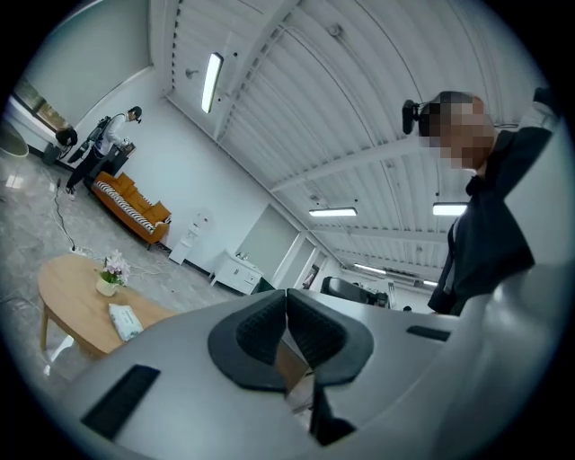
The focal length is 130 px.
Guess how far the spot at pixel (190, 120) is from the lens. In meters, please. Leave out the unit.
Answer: 2.529
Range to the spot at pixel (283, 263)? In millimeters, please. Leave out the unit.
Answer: 4433
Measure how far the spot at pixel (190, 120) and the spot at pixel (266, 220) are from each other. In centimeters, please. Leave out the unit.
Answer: 351.7
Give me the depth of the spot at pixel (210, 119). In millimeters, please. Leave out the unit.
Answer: 2477
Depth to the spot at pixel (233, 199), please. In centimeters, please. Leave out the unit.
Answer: 337.0
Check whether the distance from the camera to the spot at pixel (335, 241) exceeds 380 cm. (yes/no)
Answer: yes
